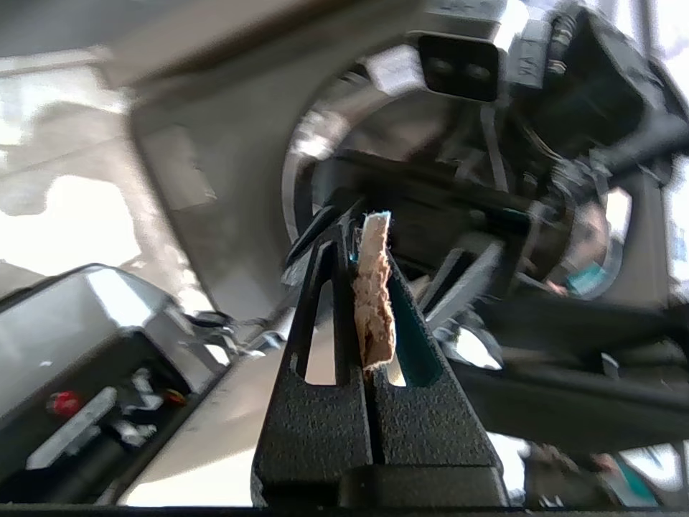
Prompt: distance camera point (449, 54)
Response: 8.7 inches, roughly.

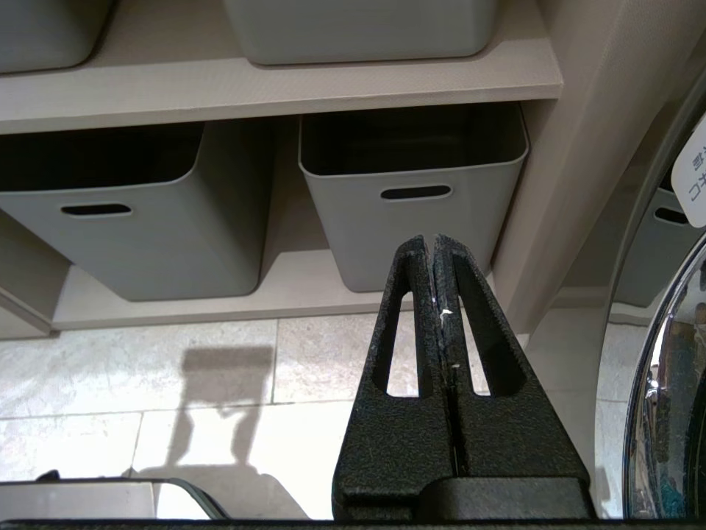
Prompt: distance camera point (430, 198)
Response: 22.1 inches, roughly.

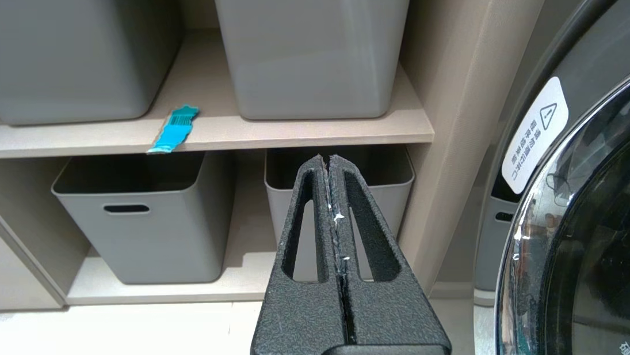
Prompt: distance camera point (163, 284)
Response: 33.0 inches, roughly.

